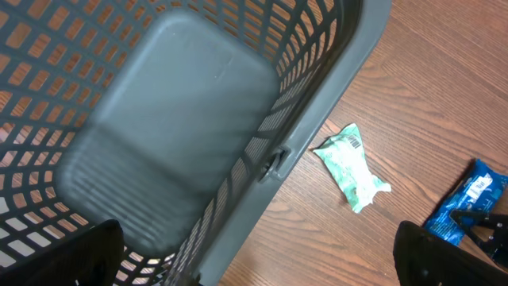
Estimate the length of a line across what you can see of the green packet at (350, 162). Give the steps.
True size ~ 12.3 cm
Edge pixels: (333, 136), (373, 196)
Size in the image = sqrt((373 - 333)**2 + (196 - 136)**2) = 72 px
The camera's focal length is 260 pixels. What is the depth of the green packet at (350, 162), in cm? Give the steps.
Depth = focal length * true size / size in the image = 260 * 12.3 / 72 = 44.4 cm
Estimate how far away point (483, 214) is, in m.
0.380
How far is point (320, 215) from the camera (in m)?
0.437
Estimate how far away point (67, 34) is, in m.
0.308
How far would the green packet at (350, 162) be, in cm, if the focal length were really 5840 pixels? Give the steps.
Depth = focal length * true size / size in the image = 5840 * 12.3 / 72 = 997.7 cm
